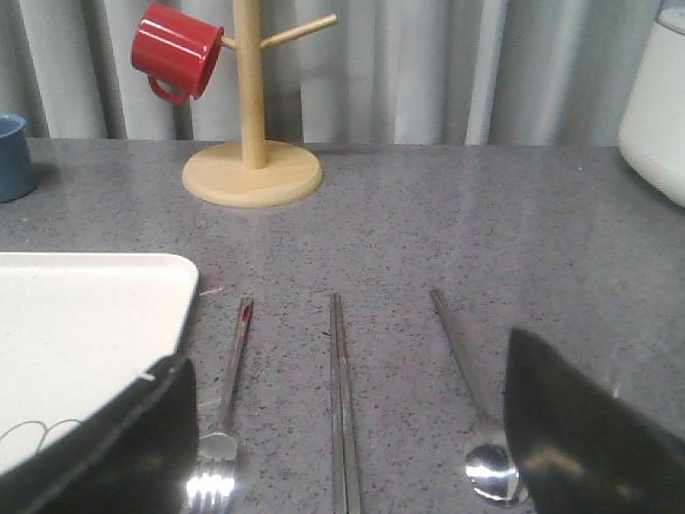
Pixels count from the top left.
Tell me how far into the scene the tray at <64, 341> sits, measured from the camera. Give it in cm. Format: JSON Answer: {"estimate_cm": 40.0}
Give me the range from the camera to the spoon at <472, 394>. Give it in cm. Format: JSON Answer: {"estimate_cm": 37.2}
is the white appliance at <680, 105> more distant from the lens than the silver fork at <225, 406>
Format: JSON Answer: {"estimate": true}
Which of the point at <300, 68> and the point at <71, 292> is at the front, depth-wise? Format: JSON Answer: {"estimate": "point at <71, 292>"}
